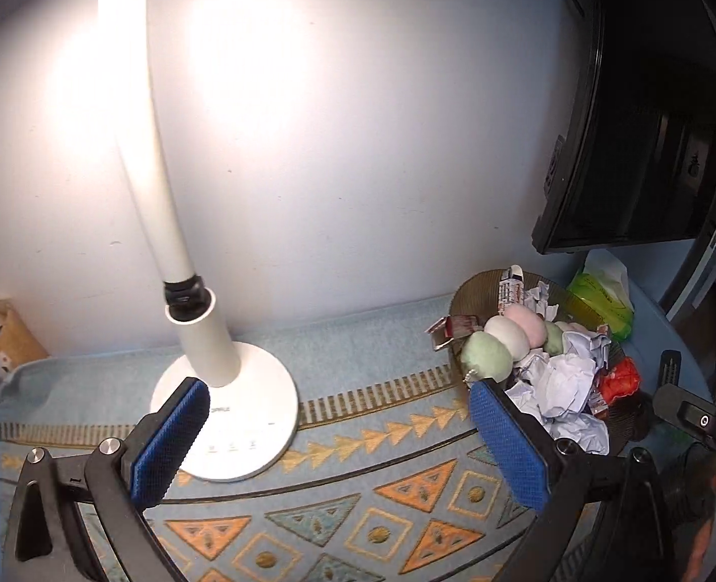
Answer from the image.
Q1. How far away does the surface at (482, 142) sit from the point where this was shot (cm)?
A1. 26.5 cm

Q2. The surface at (476, 290) and the surface at (287, 225): which one is nearer to the camera?
A2. the surface at (287, 225)

Q3. I want to know how far the surface at (400, 203) is from the camera. [cm]
A3. 28.1 cm

Q4. Estimate how far from the lens the surface at (449, 271) is. [cm]
A4. 37.3 cm

Q5. Give the 3D distance separating the surface at (305, 398) and the surface at (158, 364). [cm]
A5. 15.7 cm

